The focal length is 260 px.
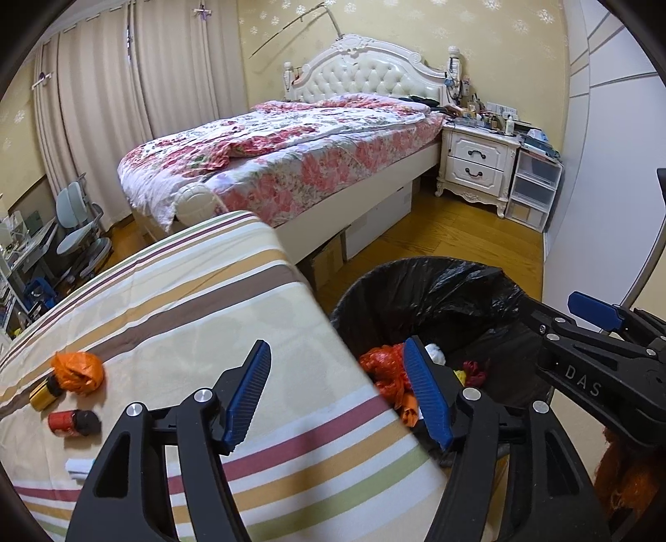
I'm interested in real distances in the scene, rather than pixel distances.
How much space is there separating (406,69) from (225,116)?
2084mm

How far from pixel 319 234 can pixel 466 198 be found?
1264mm

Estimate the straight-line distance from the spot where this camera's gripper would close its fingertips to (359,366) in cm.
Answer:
4.5

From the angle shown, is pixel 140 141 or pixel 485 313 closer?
pixel 485 313

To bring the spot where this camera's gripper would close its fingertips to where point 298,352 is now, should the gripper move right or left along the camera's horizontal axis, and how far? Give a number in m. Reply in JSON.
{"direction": "left", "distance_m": 0.026}

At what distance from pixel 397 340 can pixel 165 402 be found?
304mm

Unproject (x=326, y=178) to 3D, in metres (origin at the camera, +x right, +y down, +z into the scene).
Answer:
(-0.031, -0.337, 0.797)

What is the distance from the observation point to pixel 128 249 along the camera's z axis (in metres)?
1.61

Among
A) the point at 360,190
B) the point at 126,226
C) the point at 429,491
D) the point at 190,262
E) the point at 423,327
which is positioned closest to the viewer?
the point at 429,491

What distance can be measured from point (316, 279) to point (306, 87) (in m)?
2.31

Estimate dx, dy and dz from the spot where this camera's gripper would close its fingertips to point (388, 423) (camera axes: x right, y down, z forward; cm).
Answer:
(3.1, 5.0, 0.2)

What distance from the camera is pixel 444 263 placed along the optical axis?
0.33m

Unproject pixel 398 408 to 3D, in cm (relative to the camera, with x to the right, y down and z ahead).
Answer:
(7.7, 16.1, 28.6)

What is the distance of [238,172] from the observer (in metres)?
0.57

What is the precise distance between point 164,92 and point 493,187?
3.13 m

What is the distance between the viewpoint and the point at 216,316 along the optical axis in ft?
0.65

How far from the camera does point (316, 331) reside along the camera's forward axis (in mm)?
185

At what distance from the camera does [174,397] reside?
0.465 feet

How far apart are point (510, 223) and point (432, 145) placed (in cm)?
74.8

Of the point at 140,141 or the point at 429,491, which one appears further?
the point at 140,141

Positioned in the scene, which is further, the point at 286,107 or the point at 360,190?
the point at 286,107

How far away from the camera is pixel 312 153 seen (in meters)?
0.70

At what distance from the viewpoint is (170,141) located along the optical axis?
139.4cm

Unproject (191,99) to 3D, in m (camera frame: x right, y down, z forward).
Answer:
(-1.578, -1.966, 1.928)

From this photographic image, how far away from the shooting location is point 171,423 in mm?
63

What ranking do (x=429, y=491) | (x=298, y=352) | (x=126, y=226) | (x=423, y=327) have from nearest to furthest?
1. (x=429, y=491)
2. (x=298, y=352)
3. (x=423, y=327)
4. (x=126, y=226)

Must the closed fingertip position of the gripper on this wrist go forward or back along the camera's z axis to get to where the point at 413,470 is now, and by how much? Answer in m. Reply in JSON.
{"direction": "back", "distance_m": 0.021}
